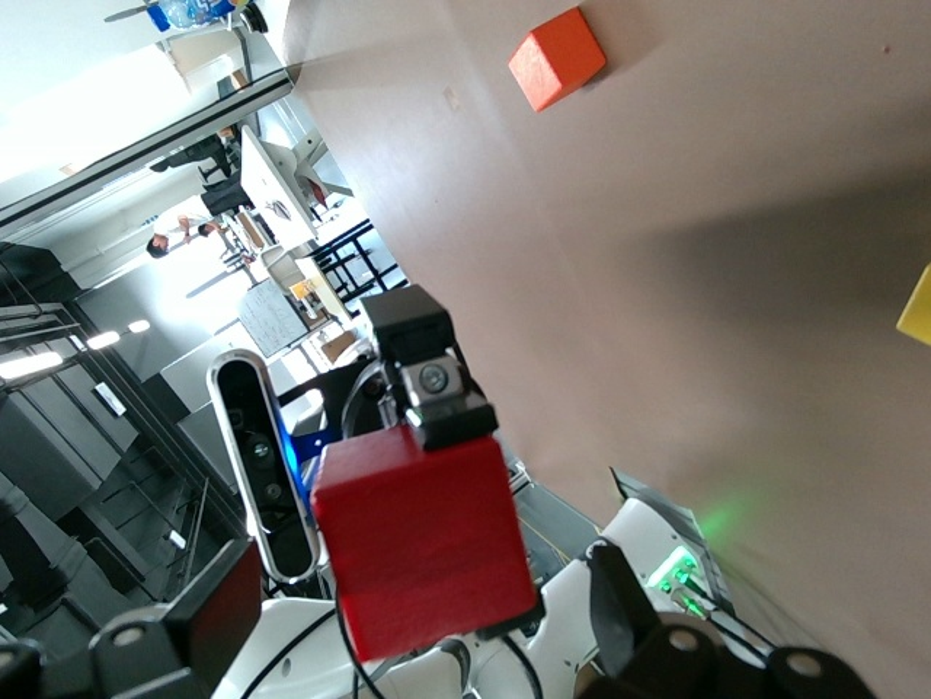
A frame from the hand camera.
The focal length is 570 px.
1. Up or down in my own frame, to aim at the red block seen at 418,524?
up
2. Depth reading at the red block seen at 418,524, in m? Roughly is fine.
roughly 0.14 m
